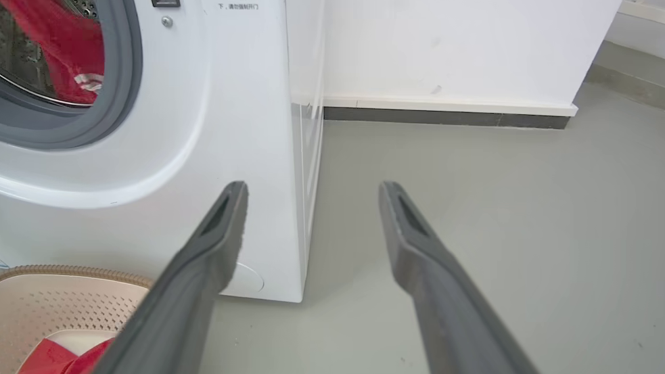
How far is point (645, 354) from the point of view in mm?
522

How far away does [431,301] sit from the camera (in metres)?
0.077

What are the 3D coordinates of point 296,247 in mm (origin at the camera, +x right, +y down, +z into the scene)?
(-48, 80, 441)

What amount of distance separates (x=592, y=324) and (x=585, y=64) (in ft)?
2.041

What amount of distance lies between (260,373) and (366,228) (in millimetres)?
329

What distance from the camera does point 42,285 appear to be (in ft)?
1.459

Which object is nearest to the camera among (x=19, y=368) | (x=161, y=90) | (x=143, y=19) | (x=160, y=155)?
(x=143, y=19)

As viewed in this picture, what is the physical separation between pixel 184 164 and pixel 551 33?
0.868m

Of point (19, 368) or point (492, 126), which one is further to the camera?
point (492, 126)

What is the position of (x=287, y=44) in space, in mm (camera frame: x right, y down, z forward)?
(-36, -113, 258)

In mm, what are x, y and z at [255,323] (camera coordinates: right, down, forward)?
(-127, 225, 548)

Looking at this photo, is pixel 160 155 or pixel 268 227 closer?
pixel 160 155

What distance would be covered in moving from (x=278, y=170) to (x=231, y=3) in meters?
0.164

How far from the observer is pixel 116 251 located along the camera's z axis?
472 mm

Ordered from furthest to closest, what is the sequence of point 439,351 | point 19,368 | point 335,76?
point 335,76 > point 19,368 > point 439,351

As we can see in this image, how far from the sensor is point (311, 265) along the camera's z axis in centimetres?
62.9

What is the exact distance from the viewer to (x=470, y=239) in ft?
2.232

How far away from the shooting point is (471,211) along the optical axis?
2.419 feet

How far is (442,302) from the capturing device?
0.074 m

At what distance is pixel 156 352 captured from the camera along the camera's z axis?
5.9 cm

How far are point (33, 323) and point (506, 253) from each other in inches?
32.08

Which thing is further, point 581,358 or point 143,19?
point 581,358

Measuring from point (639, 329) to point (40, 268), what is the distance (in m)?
0.913
